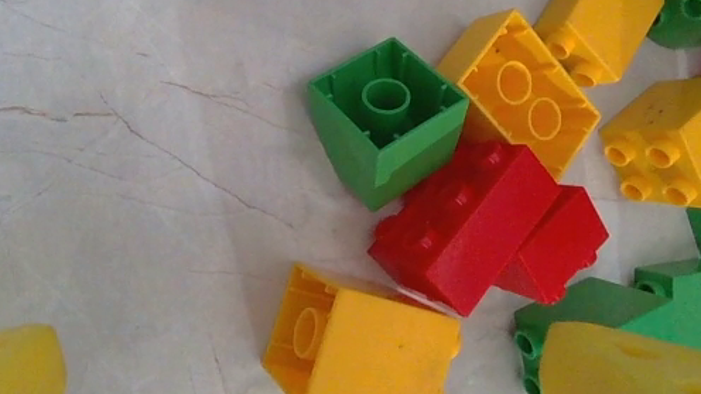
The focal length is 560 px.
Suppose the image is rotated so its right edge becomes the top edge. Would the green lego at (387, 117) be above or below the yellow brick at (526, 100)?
below
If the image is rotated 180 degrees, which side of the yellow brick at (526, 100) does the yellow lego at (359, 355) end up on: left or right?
right
